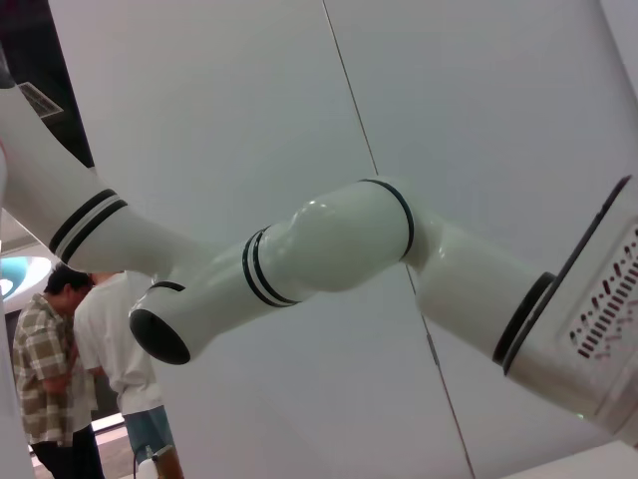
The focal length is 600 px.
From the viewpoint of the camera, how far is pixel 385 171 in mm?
897

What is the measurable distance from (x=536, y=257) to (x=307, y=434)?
0.412 meters

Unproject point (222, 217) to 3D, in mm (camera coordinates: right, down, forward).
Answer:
(-153, -36, 894)

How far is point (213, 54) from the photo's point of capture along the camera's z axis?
36.49 inches

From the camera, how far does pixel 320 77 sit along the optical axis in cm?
91.6

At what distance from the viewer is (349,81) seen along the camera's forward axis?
0.914 metres

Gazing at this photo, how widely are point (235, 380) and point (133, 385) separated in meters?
1.563

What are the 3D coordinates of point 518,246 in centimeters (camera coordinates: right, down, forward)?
(27.9, 0.8, 87.7)

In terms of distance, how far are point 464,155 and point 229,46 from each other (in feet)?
1.284

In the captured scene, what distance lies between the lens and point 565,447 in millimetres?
834

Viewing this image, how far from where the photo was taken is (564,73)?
0.906 meters

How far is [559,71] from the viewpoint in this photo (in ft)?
2.974

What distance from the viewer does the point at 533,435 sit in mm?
839

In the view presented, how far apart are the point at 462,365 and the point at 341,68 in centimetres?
47.3

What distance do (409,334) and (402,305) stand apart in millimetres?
42

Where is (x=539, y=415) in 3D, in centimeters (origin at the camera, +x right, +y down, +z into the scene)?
(29.6, 24.1, 84.3)

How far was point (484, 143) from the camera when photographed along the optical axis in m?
0.897

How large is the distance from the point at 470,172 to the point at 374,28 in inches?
10.35
